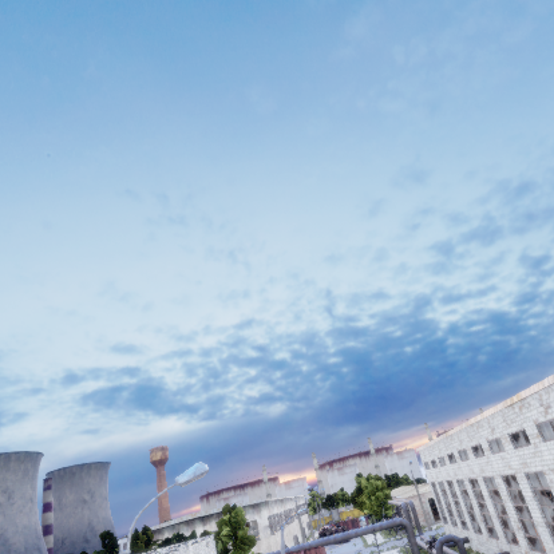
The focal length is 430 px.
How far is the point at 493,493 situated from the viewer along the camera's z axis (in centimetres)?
3387

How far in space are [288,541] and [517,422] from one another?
58045 millimetres

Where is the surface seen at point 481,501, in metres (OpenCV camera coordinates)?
(18.68, 20.55, 36.18)

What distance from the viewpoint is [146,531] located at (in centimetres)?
4240

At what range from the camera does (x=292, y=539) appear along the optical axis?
2940 inches

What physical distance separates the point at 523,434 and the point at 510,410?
37.4 metres

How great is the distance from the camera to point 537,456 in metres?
23.9

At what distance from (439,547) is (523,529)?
27.3ft

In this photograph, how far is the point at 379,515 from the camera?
6794 centimetres

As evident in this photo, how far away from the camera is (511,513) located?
29.4 meters

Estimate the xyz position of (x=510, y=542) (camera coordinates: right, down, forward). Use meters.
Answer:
(18.73, 21.34, 31.35)

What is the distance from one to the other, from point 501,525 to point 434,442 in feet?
45.7

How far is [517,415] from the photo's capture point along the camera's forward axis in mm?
25368

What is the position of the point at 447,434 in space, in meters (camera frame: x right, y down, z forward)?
(17.14, 15.84, 40.30)

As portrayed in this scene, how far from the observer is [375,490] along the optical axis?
69.8 meters

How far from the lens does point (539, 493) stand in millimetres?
25905

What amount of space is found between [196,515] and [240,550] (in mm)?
20162
